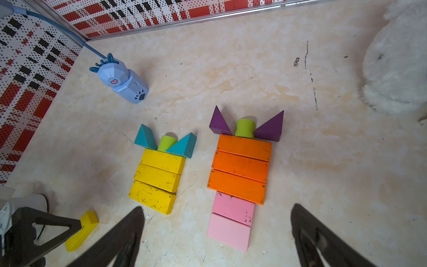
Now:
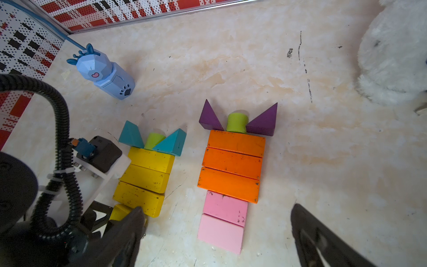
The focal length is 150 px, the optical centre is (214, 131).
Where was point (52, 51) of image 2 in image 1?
[71, 56]
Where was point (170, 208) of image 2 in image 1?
[181, 206]
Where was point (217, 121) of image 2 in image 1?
[226, 126]
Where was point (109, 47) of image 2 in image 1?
[124, 53]
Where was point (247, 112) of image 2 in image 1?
[254, 117]
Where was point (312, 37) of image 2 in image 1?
[319, 47]
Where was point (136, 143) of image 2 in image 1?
[150, 145]
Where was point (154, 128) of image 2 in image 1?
[166, 131]
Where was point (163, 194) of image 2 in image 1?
[175, 193]
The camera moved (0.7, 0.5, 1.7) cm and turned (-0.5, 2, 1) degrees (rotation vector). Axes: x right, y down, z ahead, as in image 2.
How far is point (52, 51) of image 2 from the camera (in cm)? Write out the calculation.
In image 1: (71, 56)
Lens distortion: small, but non-square pixels can throw off triangulation
Depth ≈ 56.6 cm
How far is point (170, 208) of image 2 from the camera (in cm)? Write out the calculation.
In image 1: (181, 206)
Lens distortion: small, but non-square pixels can throw off triangulation
Depth ≈ 24.0 cm
